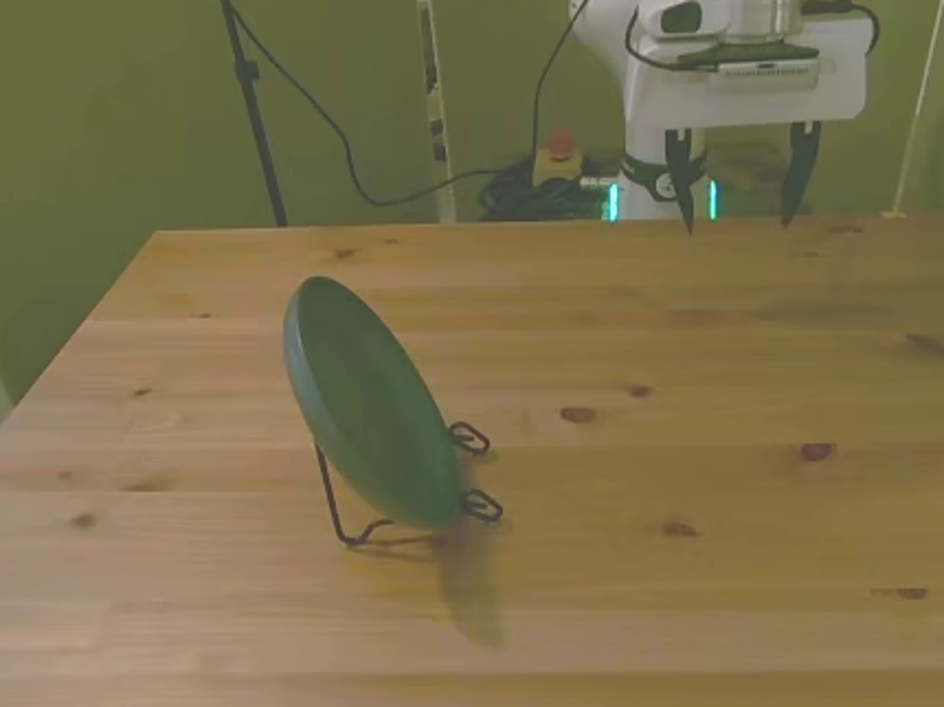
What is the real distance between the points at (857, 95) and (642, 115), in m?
0.176
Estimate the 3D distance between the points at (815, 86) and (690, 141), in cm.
10.9
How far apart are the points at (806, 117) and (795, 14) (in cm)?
9.0
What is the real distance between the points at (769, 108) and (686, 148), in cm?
7.5
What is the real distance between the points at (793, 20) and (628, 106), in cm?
14.2
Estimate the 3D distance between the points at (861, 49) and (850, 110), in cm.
5.0
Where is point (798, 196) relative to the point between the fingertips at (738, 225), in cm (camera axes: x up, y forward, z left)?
2.3, -2.5, -4.6
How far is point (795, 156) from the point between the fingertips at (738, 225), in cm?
7.9
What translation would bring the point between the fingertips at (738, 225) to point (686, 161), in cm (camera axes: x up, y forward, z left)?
5.2, -3.9, 5.4
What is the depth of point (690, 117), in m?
0.707
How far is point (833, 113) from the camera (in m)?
0.705
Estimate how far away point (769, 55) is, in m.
0.672
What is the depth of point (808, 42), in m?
0.678
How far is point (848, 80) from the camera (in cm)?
69.2
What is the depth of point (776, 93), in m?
0.697
